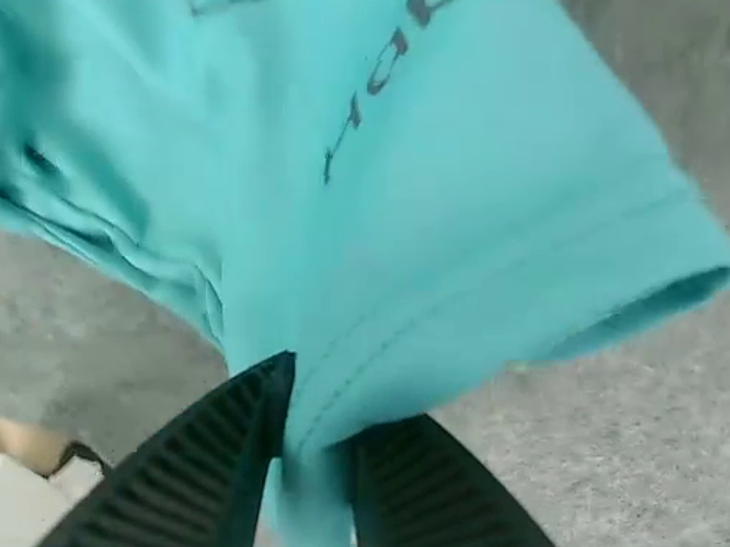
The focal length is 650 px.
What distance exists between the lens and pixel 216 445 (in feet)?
0.333

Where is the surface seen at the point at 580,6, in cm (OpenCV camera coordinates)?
(5.9, -7.3, 17.8)

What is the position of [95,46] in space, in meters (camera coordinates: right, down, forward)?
(-0.071, -0.060, 0.172)

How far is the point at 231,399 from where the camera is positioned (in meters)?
0.114

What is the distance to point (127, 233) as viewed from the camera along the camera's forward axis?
189 millimetres

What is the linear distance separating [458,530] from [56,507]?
21.4 centimetres

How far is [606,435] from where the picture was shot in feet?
0.808

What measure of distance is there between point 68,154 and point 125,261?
0.121ft

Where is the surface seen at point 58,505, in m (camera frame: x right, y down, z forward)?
(-0.117, 0.089, 0.249)

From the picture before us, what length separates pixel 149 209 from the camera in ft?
0.615

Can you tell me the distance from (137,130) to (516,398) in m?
0.158

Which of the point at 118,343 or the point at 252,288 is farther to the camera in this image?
the point at 118,343

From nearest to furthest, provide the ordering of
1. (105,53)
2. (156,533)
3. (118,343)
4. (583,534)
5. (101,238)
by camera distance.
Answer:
(156,533), (105,53), (101,238), (118,343), (583,534)

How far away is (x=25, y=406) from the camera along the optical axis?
0.794ft

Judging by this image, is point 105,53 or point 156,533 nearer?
point 156,533

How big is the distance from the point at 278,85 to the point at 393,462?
0.106 metres

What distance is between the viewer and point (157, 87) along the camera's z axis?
173mm

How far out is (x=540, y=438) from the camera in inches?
9.74

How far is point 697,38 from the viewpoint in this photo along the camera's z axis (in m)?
0.181

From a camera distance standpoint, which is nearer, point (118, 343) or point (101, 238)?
point (101, 238)

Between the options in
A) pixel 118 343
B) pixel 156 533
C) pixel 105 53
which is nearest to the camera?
pixel 156 533

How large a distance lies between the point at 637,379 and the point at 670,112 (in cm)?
9.6

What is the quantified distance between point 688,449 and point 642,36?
155 millimetres
